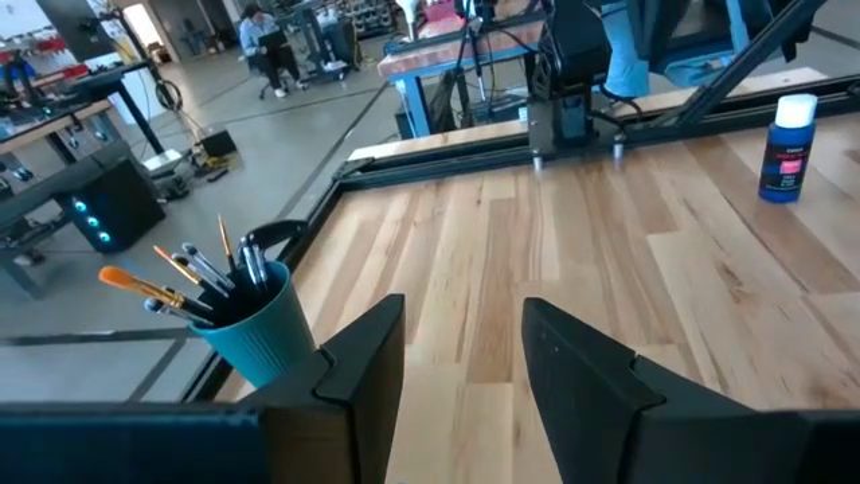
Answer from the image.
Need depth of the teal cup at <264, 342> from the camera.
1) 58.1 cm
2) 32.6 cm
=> 2
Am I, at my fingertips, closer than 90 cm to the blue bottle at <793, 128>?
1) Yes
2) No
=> 1
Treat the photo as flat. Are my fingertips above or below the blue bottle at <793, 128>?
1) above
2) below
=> 2
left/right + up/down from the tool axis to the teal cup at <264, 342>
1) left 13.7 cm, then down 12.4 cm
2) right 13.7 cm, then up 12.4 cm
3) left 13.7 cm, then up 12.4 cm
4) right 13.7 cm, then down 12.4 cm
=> 1
